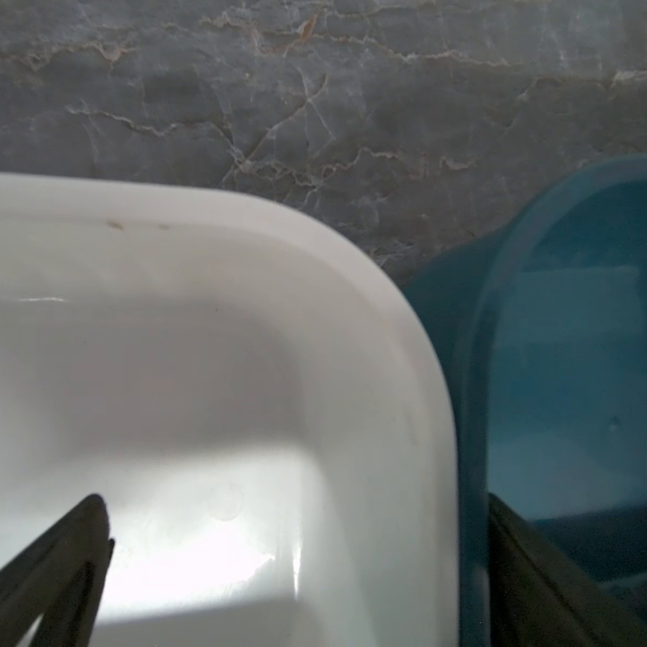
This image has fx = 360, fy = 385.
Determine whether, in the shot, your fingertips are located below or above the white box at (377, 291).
In the shot, the fingertips are below the white box at (377, 291).
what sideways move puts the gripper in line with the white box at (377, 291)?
0.018 m right, roughly.
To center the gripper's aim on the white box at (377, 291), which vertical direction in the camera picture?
Up in the wrist-cam view.
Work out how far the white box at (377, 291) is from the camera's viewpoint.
The depth is 0.070 m.
